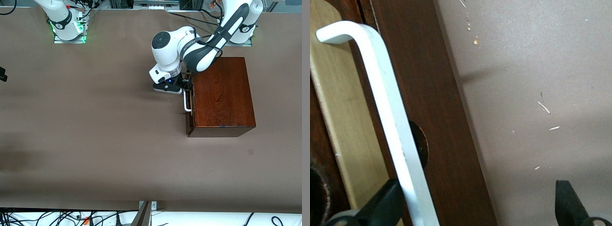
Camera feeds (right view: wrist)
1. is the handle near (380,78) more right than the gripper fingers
No.
